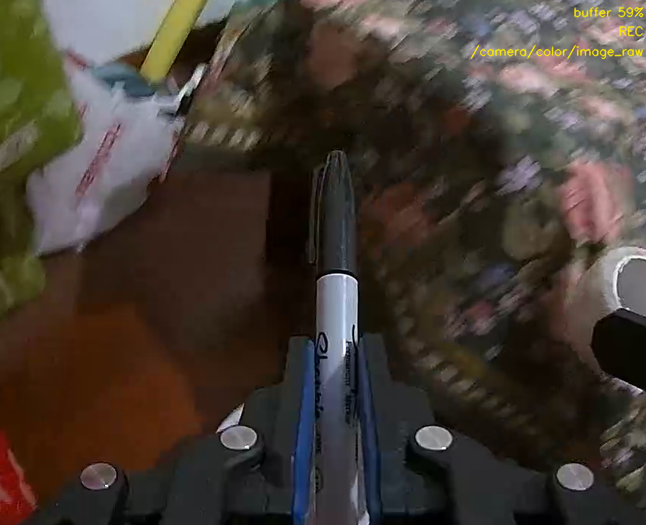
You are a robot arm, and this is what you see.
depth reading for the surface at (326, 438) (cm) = 11.1
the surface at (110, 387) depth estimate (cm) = 62.4
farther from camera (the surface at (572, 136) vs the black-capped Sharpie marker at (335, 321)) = surface at (572, 136)
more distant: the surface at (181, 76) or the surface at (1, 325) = surface at (181, 76)
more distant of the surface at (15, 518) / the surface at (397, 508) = surface at (15, 518)
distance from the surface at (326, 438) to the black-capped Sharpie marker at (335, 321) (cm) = 3.2
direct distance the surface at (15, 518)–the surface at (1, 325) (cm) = 35.0
